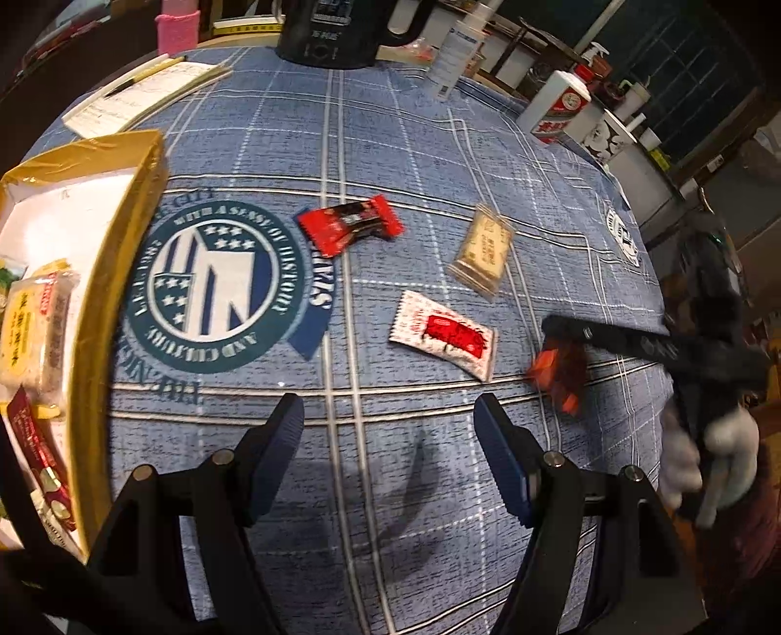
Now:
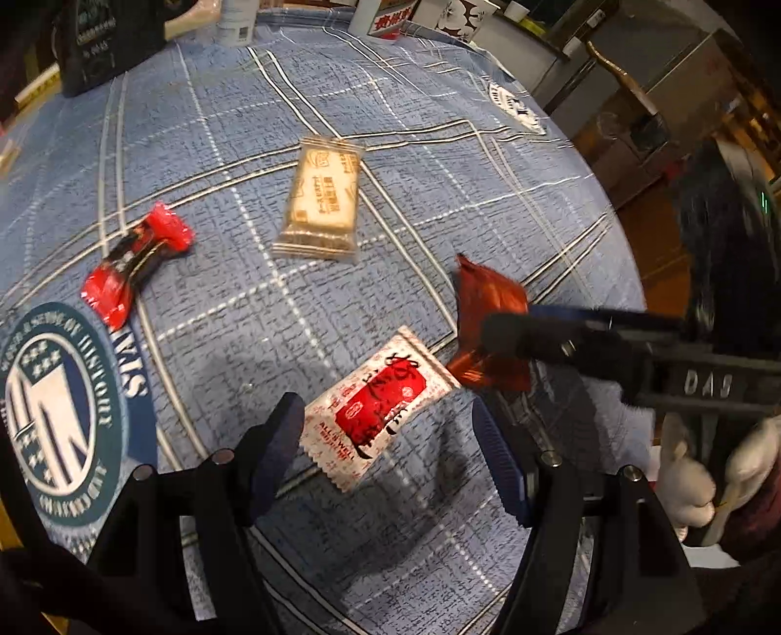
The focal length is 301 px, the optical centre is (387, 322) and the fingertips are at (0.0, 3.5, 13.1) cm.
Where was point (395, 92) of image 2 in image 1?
[542, 195]
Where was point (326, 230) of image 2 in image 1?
[484, 272]
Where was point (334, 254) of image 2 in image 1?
[482, 289]
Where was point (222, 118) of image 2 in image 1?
[424, 158]
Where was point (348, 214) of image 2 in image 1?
[499, 269]
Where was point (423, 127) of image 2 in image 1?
[553, 230]
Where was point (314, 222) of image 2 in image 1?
[478, 264]
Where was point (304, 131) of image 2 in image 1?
[479, 198]
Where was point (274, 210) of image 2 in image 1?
[451, 244]
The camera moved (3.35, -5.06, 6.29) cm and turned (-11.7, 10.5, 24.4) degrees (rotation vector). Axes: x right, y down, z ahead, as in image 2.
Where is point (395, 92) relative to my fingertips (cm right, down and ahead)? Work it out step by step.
Match in image 1: (542, 195)
Lens distortion: too large to triangulate
Depth by eye ≈ 21.6 cm
Right of the camera ≈ 0.7 cm
Down from the camera ≈ -21.0 cm
From the fingertips = (right, down, depth) - fingertips = (0.7, -21.0, 21.6) - (0.0, 3.5, 13.1) = (0.7, -24.5, 8.5) cm
Between the fingers? no
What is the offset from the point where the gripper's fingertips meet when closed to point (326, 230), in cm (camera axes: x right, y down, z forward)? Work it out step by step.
Match in image 1: (484, 272)
Lens distortion: too large to triangulate
Depth by eye ≈ 14.2 cm
Right of the camera ≈ -3.0 cm
Down from the camera ≈ -4.6 cm
From the fingertips = (right, down, depth) - fingertips = (-3.0, -4.6, 14.2) - (0.0, 3.5, 13.1) = (-3.0, -8.1, 1.1) cm
Between the fingers? no
